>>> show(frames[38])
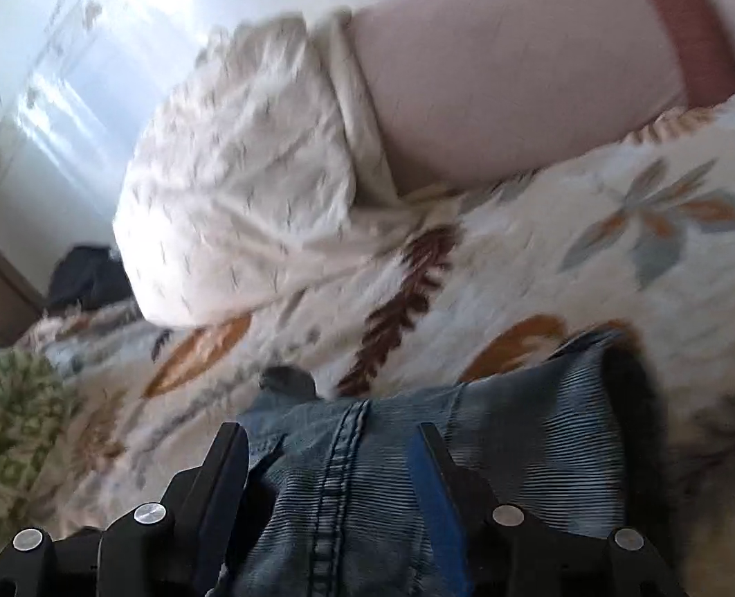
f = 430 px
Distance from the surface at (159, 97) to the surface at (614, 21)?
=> About 0.779 m.
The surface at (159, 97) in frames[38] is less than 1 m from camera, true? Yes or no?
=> Yes.
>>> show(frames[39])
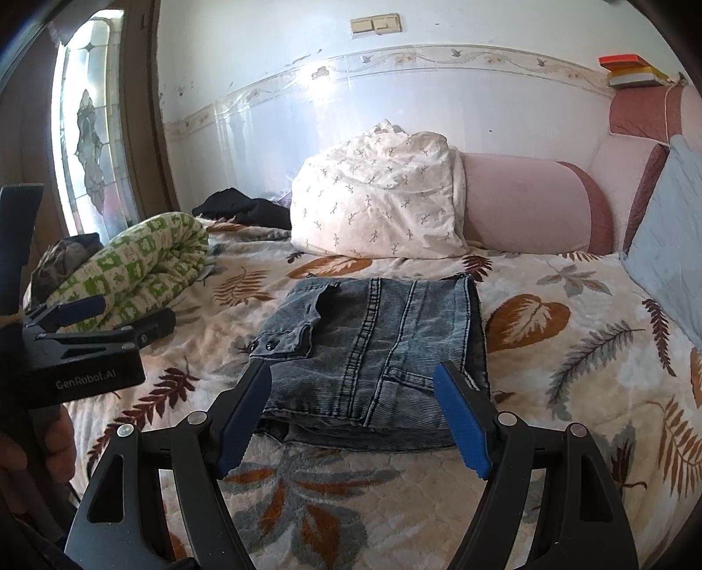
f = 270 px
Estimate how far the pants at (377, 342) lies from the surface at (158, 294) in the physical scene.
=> About 0.441 m.
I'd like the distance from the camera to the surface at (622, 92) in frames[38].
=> About 0.336 m.
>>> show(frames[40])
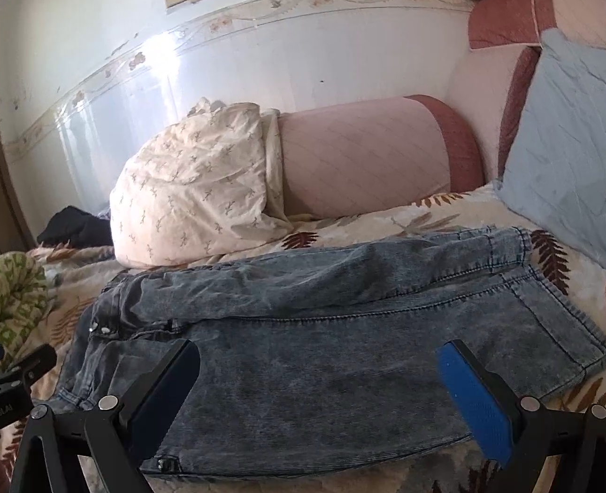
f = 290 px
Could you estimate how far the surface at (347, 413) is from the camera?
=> About 0.200 m.
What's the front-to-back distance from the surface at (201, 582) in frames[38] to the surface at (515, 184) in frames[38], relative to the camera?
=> About 0.334 m.
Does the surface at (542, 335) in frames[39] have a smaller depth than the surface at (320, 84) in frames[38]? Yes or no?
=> Yes.
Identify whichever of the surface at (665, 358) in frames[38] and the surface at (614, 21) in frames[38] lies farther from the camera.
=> The surface at (614, 21) in frames[38].
